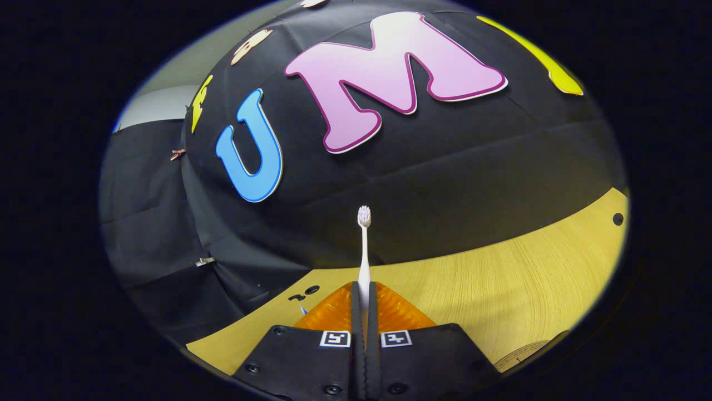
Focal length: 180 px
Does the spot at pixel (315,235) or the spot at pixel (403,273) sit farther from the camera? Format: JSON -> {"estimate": "spot at pixel (315,235)"}
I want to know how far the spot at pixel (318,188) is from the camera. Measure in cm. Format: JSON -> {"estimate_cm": 39.9}
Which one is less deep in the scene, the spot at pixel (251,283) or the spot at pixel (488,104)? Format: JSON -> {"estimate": "spot at pixel (488,104)"}
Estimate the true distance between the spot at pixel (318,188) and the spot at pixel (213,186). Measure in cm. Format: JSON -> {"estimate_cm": 57.5}
